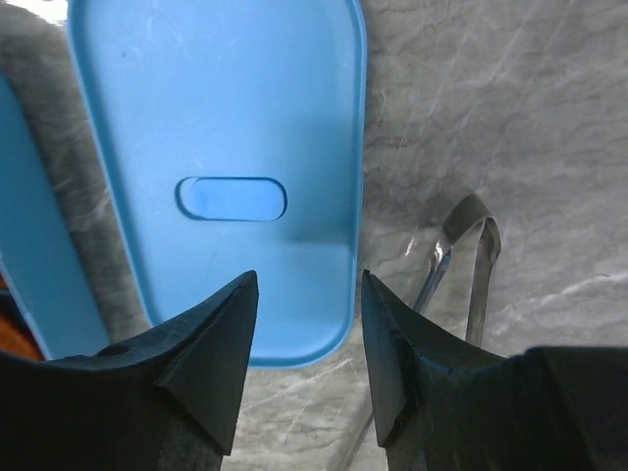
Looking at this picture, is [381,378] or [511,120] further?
[511,120]

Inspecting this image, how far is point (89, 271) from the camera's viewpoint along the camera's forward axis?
7.44 inches

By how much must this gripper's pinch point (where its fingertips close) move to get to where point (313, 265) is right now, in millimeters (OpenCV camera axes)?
(2, -4, 29)

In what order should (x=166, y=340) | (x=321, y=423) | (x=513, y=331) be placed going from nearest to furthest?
1. (x=166, y=340)
2. (x=513, y=331)
3. (x=321, y=423)

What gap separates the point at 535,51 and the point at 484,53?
0.019m

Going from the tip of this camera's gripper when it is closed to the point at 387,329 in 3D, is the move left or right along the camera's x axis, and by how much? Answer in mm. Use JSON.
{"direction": "right", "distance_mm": 21}

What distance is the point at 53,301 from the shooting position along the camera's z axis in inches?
6.12

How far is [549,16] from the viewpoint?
13.5 cm

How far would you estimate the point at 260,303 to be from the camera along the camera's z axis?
0.626 ft

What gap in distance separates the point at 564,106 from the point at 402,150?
0.064 meters

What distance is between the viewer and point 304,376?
0.223 metres

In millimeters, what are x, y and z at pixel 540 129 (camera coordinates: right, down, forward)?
(88, -42, 154)

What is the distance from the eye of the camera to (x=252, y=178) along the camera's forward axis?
0.158m

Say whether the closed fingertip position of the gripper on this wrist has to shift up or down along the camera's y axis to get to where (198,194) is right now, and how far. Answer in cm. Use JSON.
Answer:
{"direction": "up", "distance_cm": 3.5}

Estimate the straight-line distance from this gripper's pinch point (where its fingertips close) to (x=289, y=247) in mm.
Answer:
29

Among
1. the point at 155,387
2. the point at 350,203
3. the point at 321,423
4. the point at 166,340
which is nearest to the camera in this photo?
the point at 155,387

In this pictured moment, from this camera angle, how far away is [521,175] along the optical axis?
16.3 centimetres

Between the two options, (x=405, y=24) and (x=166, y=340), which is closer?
(x=166, y=340)

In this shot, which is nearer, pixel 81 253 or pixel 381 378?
pixel 381 378

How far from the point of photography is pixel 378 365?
0.335ft

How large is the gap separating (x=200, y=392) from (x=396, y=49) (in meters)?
0.129

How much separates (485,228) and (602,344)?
0.354ft

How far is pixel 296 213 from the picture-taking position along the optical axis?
164 mm

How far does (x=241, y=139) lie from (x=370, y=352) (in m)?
0.092

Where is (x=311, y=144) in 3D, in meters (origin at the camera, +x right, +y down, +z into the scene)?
(-0.004, -0.034, 0.149)

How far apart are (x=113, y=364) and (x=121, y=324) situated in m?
0.163

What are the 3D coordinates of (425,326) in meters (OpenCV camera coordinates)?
(0.025, 0.022, 0.093)
